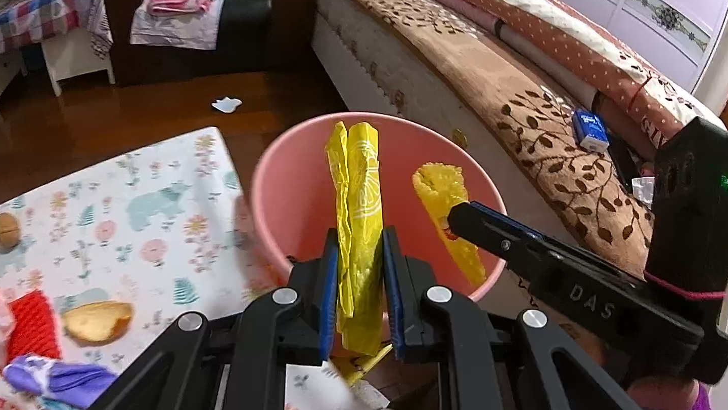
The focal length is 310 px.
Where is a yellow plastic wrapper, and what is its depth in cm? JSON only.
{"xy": [357, 200], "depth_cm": 11.8}
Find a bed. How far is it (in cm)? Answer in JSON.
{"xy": [466, 53], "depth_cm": 61.0}
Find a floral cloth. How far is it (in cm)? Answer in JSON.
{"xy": [128, 200], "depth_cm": 22.8}
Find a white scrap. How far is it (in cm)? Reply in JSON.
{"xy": [225, 104], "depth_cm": 111.2}
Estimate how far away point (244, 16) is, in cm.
108.8
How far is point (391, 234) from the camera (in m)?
0.112
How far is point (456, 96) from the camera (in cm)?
55.4
